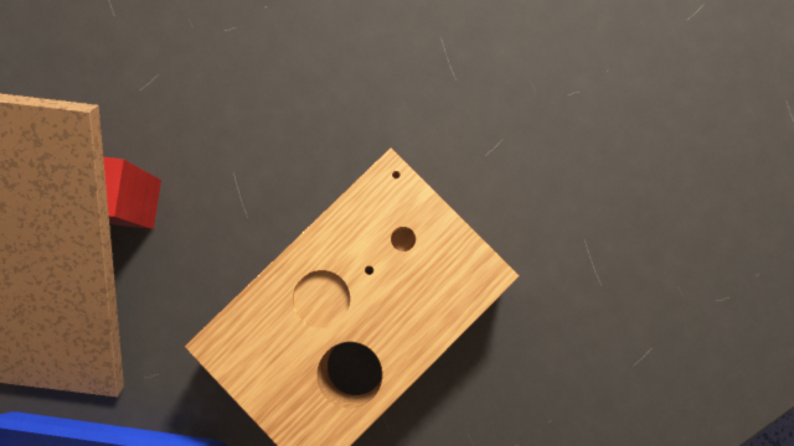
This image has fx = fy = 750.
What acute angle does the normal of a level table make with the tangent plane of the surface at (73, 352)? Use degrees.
56

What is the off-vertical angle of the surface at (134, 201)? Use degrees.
0

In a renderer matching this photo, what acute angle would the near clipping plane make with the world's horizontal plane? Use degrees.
7

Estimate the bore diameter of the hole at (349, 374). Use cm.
4

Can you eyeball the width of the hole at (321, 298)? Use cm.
4

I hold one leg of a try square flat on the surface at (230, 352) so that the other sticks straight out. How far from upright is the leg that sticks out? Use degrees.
0

